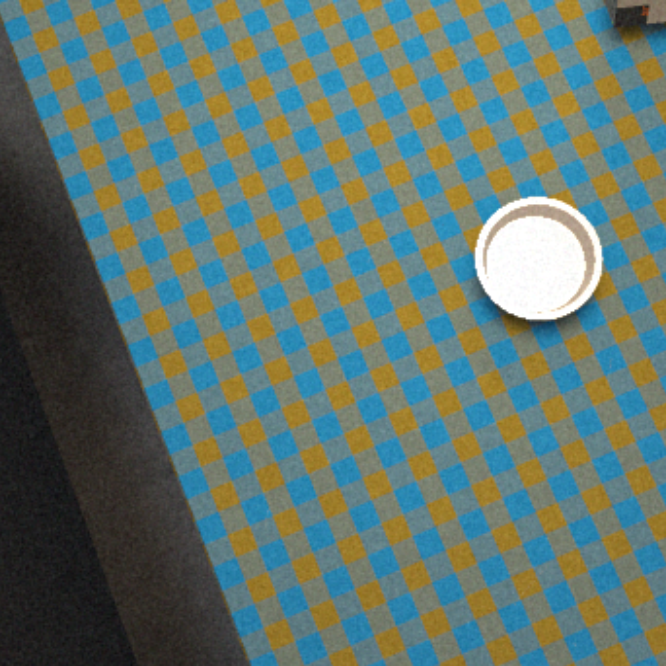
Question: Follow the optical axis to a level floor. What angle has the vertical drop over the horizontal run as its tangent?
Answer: 79°.

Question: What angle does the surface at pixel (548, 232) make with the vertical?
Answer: 89°.

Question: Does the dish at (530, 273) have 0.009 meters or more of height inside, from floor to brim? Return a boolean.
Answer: True

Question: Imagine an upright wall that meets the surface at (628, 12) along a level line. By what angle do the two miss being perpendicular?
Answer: 64°.

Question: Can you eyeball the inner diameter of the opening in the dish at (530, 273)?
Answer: 0.070 meters.

